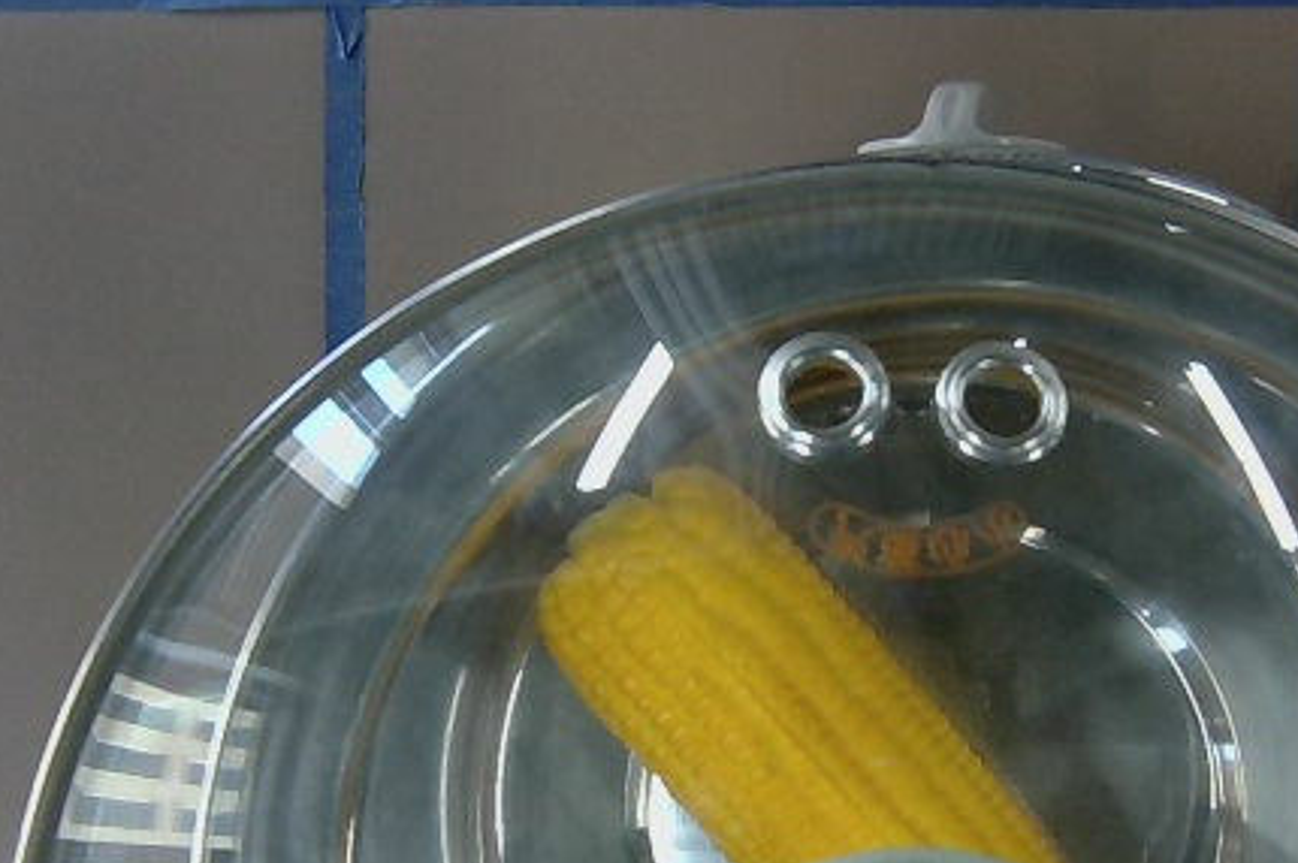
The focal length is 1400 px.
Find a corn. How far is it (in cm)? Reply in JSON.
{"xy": [774, 725], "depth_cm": 25.0}
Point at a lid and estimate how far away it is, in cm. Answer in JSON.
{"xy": [230, 849], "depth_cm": 22.0}
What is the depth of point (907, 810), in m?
0.25
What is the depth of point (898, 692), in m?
0.26
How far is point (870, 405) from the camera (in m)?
0.25
